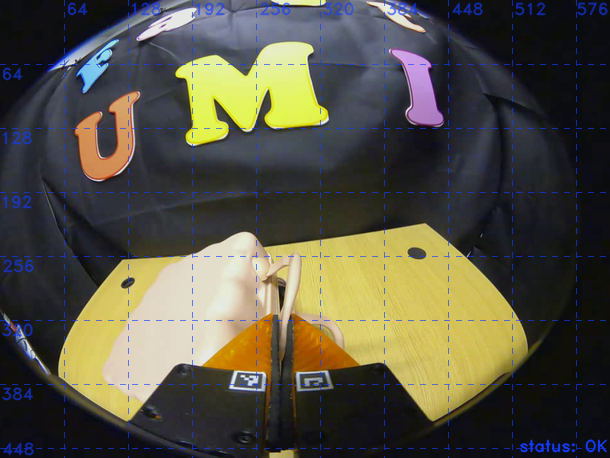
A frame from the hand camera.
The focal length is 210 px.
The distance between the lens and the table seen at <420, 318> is 11.3 in.
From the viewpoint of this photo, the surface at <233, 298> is 6.0 in away.
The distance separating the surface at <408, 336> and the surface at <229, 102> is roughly 25.1 in.
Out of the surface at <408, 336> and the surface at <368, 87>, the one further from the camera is the surface at <368, 87>.
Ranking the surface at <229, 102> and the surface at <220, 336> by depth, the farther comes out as the surface at <229, 102>.
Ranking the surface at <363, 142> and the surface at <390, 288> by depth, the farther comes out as the surface at <363, 142>.
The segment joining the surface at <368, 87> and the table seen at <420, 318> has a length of 22.4 in.
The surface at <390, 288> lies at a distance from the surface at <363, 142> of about 14.8 in.
